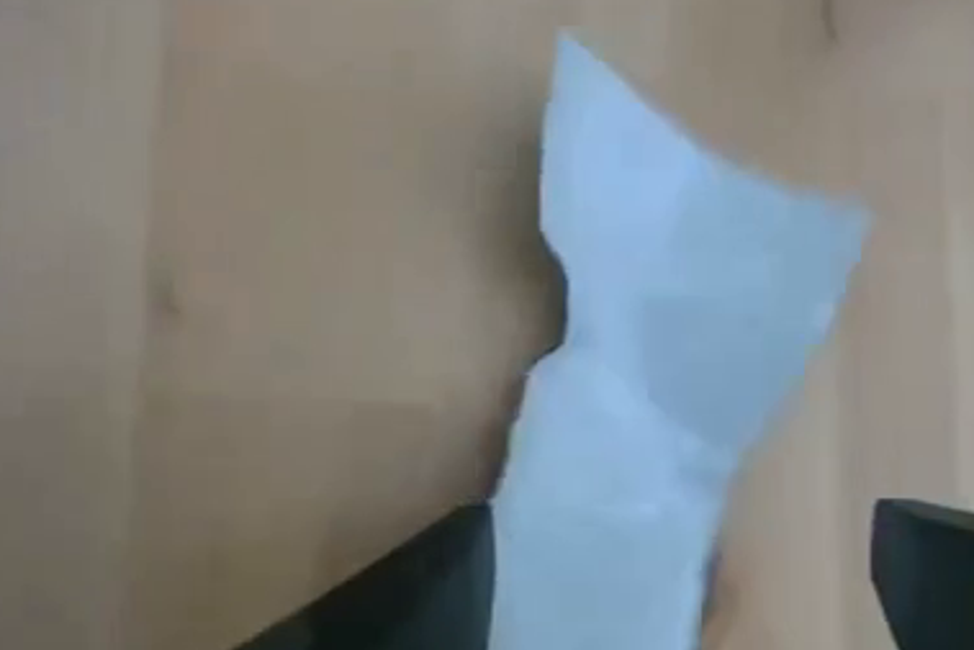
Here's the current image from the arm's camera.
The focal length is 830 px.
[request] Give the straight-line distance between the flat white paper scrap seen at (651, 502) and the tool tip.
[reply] approx. 1.5 inches
